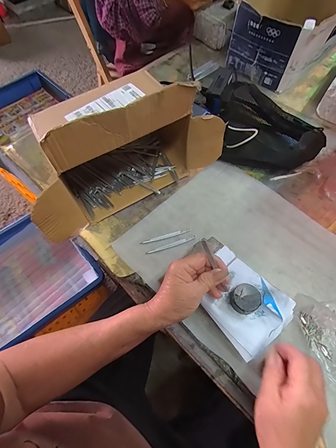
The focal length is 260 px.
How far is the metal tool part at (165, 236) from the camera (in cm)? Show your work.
Opposite edges: (140, 244), (190, 229)
Physical span ≈ 9.5 cm
Span in pixels = √((190 − 140)² + (244 − 229)²) = 52 px
Distance = focal length × physical span ÷ span in pixels = 260 × 9.5 ÷ 52 = 47.5 cm
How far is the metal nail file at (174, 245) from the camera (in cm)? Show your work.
Opposite edges: (146, 254), (195, 236)
Physical span ≈ 9.4 cm
Span in pixels = √((195 − 146)² + (254 − 236)²) = 52 px
Distance = focal length × physical span ÷ span in pixels = 260 × 9.4 ÷ 52 = 47.0 cm
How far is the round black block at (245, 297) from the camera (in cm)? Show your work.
Opposite edges: (229, 299), (261, 299)
Physical span ≈ 4.6 cm
Span in pixels = 261 − 229 = 32 px
Distance = focal length × physical span ÷ span in pixels = 260 × 4.6 ÷ 32 = 37.4 cm
